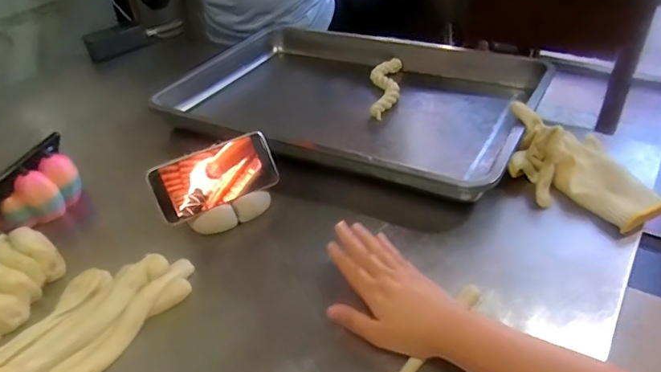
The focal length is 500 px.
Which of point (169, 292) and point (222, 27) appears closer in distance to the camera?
point (169, 292)

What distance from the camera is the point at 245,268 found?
0.558 metres

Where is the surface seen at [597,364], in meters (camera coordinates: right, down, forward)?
(0.202, 0.135, 0.372)

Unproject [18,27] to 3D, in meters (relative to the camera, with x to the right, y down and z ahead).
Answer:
(-0.917, -0.465, 1.516)

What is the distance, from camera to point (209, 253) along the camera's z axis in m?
0.649

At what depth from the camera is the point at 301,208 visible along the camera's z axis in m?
0.679

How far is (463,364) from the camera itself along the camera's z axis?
424 millimetres

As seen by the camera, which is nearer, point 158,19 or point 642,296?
point 642,296

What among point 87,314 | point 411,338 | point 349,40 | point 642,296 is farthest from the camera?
point 642,296

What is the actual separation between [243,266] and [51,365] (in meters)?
0.202

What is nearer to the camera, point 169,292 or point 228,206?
point 169,292

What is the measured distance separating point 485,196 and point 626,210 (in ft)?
0.529

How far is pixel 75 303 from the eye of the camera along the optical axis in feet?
1.751

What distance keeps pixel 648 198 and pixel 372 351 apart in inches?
15.31

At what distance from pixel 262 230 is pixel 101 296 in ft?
0.678

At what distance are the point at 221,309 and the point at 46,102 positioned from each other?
89.8cm

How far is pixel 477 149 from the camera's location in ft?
2.366

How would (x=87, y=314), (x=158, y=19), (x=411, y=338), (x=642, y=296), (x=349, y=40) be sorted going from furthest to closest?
(x=158, y=19)
(x=642, y=296)
(x=349, y=40)
(x=87, y=314)
(x=411, y=338)

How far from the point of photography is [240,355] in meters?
0.475

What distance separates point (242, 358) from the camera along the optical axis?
1.550 ft

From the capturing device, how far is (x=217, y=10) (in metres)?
1.368

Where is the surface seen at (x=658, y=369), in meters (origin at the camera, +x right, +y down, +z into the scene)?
(0.850, 0.476, 1.267)

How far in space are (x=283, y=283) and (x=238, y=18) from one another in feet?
3.278
